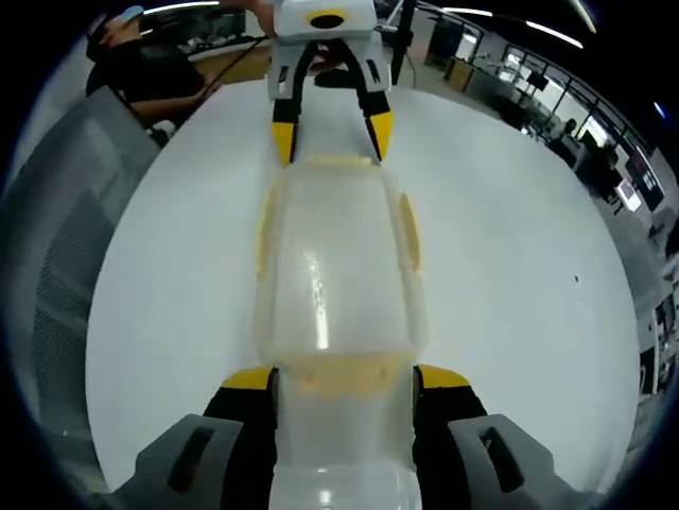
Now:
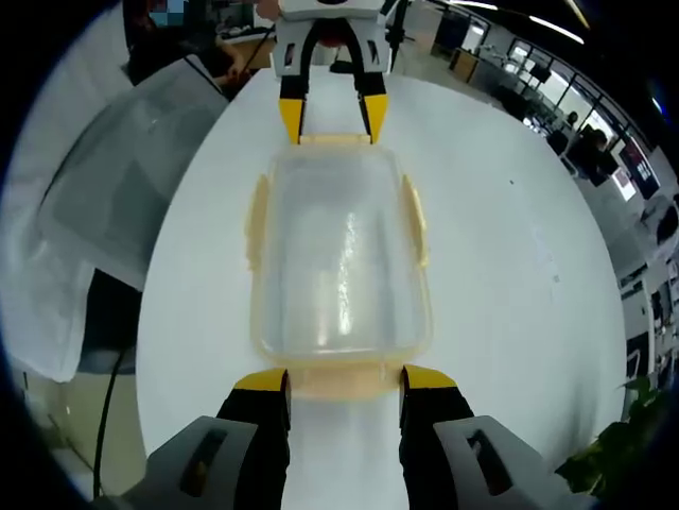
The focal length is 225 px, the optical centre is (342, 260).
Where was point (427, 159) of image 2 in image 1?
[491, 289]
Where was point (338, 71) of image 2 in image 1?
[325, 85]
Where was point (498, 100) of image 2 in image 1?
[494, 109]
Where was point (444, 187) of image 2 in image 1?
[513, 352]
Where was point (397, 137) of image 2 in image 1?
[440, 236]
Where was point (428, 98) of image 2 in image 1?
[459, 128]
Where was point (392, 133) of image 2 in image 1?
[430, 225]
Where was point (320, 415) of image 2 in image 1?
out of view
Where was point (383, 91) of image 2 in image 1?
moved
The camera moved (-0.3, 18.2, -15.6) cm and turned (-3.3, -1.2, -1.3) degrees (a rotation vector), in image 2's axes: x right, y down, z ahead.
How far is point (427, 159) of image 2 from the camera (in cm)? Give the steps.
In image 1: (491, 289)
Lens distortion: too large to triangulate
Depth ≈ 32.0 cm
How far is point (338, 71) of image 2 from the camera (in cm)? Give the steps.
In image 1: (325, 85)
Lens distortion: too large to triangulate
Depth ≈ 46.9 cm
